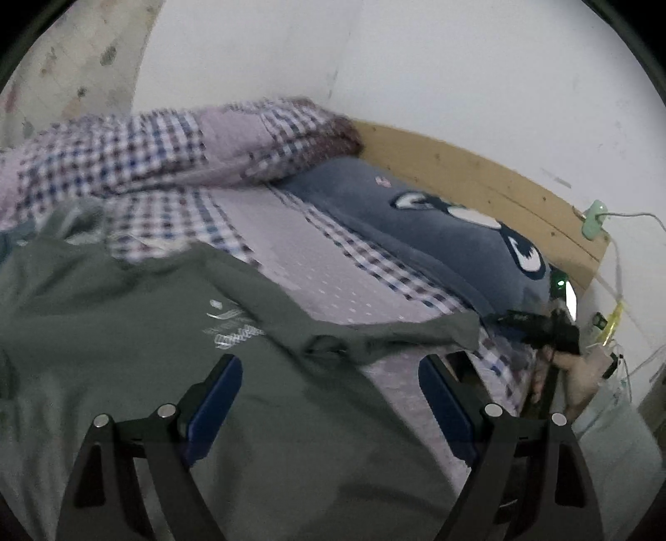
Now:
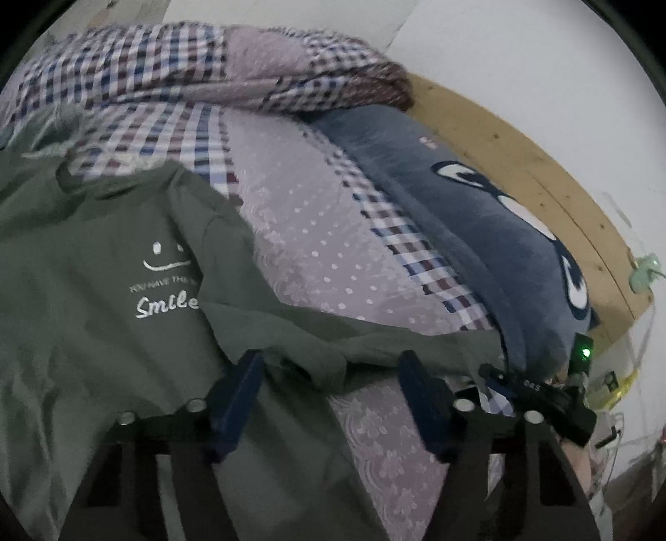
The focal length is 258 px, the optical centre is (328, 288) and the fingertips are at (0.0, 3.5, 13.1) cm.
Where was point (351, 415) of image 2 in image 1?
[377, 377]
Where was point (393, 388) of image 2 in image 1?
[401, 357]
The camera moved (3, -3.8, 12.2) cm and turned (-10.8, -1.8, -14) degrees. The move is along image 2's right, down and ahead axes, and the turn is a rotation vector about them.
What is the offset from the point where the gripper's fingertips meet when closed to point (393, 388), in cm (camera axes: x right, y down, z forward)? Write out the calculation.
Same point in image 1: (401, 357)
Lens distortion: small
With the camera's turn undone = (401, 357) rotated by (10.8, 1.8, 14) degrees = (394, 324)
Parallax in y = 324 - 388 = -64 px
Pixels from centre = 324 - 288 = 36 px
Depth = (focal length · move down - pixels from centre · move ahead) / parallax = (258 · (-3.8) - 36 · 12.2) / (-64) = (-980.4 - 439.2) / (-64) = -1419.6 / (-64) = 22.2 cm
Right of the camera ≈ 6.1 cm
Down from the camera ≈ 9.3 cm
From the fingertips = (right, down, depth) - fingertips = (6.1, 9.3, 22.2) - (0.0, 3.5, 13.1) = (6.1, 5.8, 9.1) cm
Would the fingertips close on that exact spot? no
